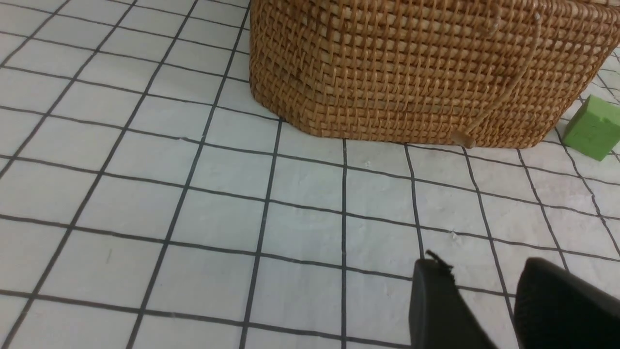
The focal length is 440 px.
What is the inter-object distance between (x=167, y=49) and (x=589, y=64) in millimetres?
302

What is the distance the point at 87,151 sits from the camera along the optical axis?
25.4 cm

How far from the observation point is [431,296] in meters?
0.092

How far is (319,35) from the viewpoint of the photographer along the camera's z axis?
0.252m

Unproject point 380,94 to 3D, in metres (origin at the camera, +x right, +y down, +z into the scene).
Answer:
(0.044, -0.055, 0.285)

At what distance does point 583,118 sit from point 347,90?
0.206 metres

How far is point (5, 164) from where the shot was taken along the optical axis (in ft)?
0.773

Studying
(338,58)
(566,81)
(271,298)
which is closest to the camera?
(271,298)

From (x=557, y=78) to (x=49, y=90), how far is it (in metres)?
0.334

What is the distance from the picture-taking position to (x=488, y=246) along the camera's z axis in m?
0.268

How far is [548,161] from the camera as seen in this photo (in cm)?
34.4

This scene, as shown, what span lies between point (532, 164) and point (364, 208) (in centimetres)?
15.5

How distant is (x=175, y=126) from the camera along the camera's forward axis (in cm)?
28.2

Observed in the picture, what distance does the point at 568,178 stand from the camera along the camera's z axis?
0.334 meters

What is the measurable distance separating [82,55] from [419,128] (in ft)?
0.806

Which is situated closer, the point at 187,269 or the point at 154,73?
the point at 187,269

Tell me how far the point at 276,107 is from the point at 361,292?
5.66 inches

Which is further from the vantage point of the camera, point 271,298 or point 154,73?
point 154,73

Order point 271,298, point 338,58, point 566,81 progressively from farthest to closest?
point 566,81
point 338,58
point 271,298

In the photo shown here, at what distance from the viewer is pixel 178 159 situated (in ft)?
0.865

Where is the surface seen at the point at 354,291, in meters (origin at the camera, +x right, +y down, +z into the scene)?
(0.022, 0.058, 0.227)

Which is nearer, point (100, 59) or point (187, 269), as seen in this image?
point (187, 269)

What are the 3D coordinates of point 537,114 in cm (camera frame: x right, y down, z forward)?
(16.4, -4.8, 32.0)
